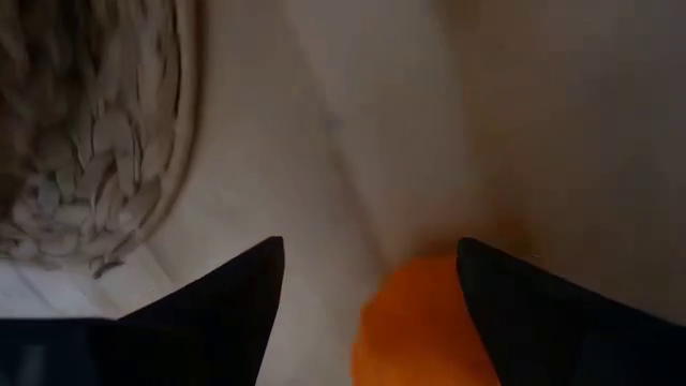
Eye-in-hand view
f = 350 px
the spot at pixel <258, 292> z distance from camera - 82 mm
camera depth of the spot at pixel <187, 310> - 61 mm
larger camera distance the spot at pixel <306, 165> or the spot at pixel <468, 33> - The spot at pixel <306, 165>
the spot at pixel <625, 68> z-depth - 121 mm
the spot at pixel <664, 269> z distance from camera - 147 mm
